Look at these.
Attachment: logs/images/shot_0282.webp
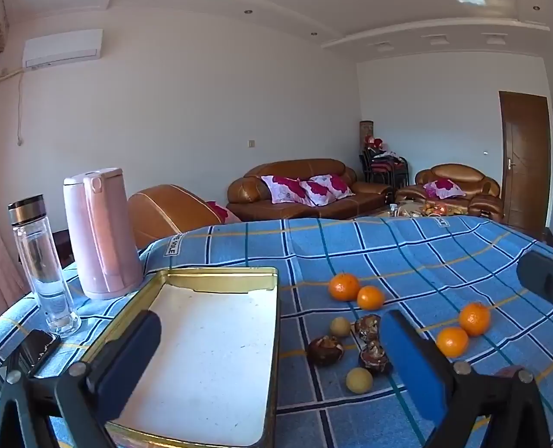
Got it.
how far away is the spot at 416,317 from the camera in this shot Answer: Looks like 31.1 centimeters.
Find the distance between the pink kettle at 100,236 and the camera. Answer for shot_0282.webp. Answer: 33.4 centimeters or so.
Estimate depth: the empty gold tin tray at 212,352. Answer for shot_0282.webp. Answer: About 27.5 centimeters.
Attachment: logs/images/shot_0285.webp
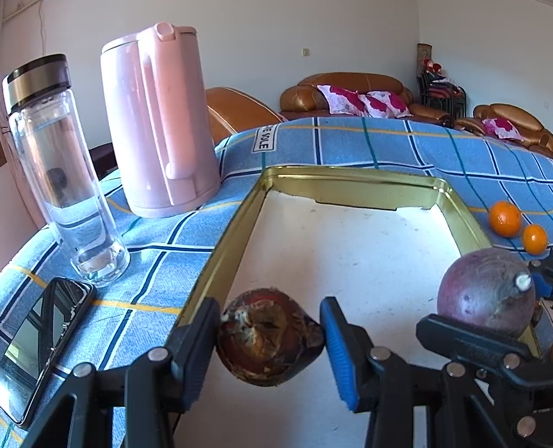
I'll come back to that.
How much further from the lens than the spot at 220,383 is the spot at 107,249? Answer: Roughly 8.4 centimeters.
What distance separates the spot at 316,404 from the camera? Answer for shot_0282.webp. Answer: It's 20.1 centimeters away.
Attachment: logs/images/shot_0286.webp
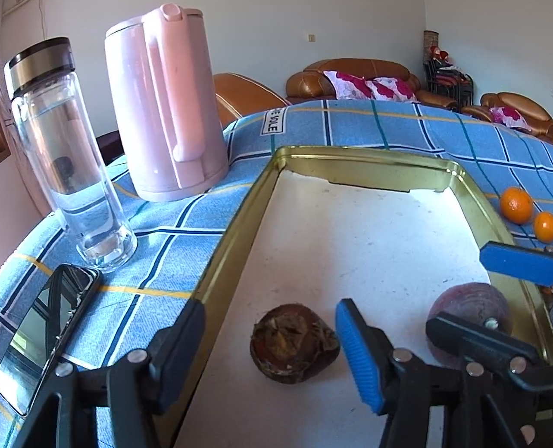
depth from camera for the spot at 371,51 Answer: About 266.7 centimeters from the camera.
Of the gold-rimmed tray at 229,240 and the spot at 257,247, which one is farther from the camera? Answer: That would be the spot at 257,247.
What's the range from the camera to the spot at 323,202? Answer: About 25.1 centimeters from the camera.
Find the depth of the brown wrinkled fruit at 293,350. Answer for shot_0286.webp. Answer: The camera is 11.2 centimeters from the brown wrinkled fruit at 293,350.
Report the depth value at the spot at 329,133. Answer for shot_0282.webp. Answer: Somewhere near 389.1 centimeters.
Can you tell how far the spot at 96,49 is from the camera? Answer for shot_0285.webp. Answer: Maybe 140.5 centimeters.
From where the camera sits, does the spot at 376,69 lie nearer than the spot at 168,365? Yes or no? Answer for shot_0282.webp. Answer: No
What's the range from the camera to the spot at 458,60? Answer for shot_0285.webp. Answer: Roughly 274.6 centimeters.
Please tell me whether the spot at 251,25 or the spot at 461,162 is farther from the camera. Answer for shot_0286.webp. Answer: The spot at 251,25 is further away.
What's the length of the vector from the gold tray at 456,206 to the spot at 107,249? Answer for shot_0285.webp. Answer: The distance is about 33.3 centimeters.
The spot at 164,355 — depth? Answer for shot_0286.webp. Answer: 7.3 centimeters or so.
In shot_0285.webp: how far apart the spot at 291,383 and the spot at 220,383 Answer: That's roughly 4.1 centimeters.
